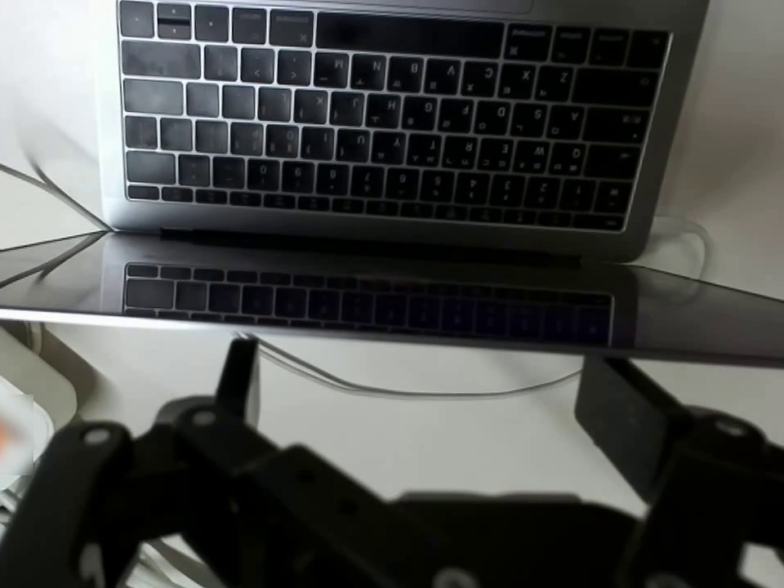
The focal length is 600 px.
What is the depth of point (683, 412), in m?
0.124
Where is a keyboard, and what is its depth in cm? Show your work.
Position in the image: (309, 111)
Edges: (123, 100), (646, 132)
Apparent size = sqrt((646 - 123)**2 + (132 - 100)**2) = 524 px
Real size ~ 27.7 cm
Depth = focal length * real size / apparent size = 600 * 27.7 / 524 = 31.7 cm
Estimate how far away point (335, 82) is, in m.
0.313
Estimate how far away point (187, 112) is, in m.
0.321
